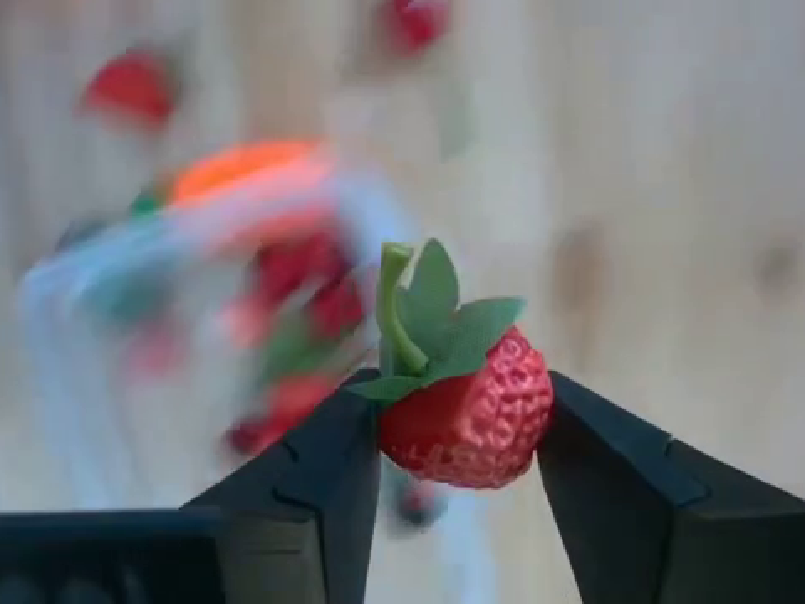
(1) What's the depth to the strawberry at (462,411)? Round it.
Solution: 8 cm
